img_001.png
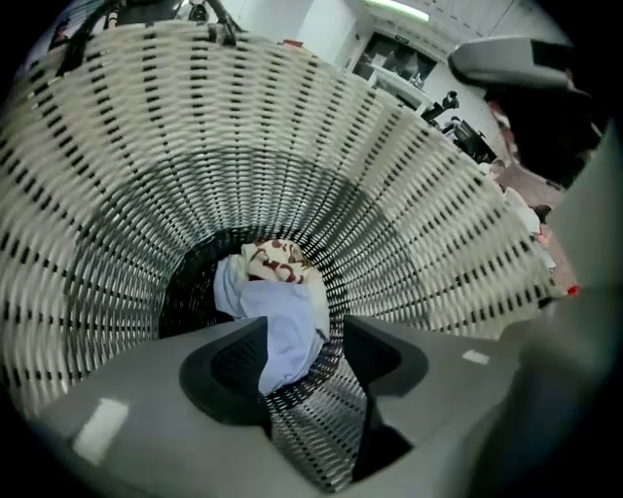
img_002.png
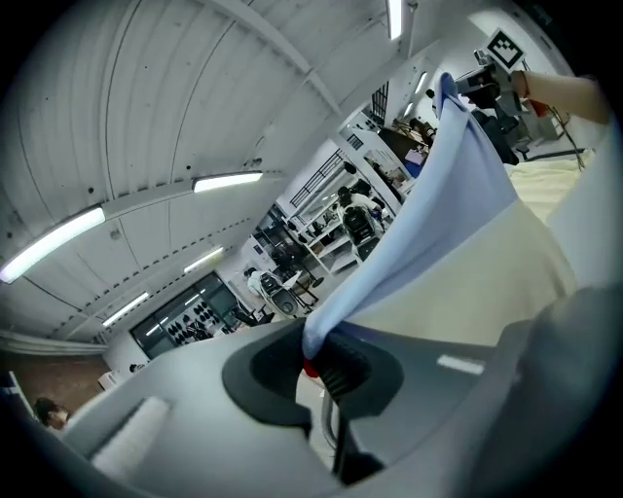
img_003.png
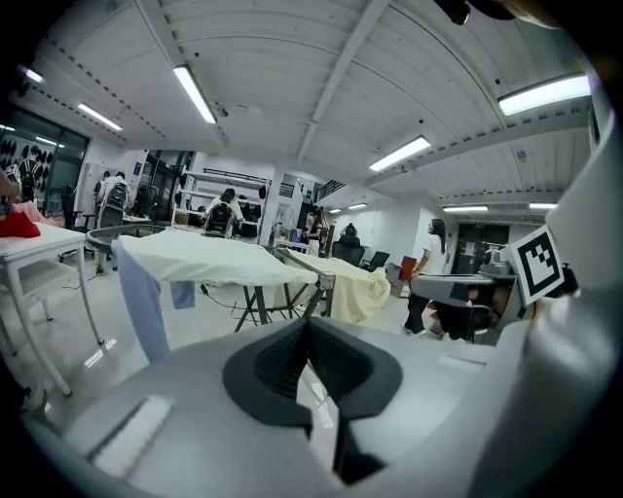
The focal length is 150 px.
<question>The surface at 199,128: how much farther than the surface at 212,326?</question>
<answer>by 113.8 cm</answer>
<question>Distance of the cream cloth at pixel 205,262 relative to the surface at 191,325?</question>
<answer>About 137.5 cm, straight-line.</answer>
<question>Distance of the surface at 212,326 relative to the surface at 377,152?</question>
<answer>361.7 cm</answer>
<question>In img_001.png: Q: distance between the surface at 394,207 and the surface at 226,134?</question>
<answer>Roughly 23.8 cm in a straight line.</answer>
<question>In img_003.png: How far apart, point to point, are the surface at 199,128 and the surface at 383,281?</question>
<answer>I'd say 425.4 cm.</answer>
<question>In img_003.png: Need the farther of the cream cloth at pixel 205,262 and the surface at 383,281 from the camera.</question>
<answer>It would be the surface at 383,281.</answer>
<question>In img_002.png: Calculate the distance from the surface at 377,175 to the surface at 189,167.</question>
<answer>About 324.5 cm apart.</answer>
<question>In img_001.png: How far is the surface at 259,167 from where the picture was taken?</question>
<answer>The camera is 20.6 cm from the surface at 259,167.</answer>
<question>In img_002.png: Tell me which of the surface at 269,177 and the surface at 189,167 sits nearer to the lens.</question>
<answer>The nearer one is the surface at 189,167.</answer>
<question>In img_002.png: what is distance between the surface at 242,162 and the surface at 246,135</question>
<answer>Just about 54.0 cm.</answer>
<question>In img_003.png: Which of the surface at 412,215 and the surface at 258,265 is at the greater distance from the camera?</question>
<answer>The surface at 412,215 is deeper.</answer>
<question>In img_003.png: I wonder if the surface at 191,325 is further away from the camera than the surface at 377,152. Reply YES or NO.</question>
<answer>NO</answer>
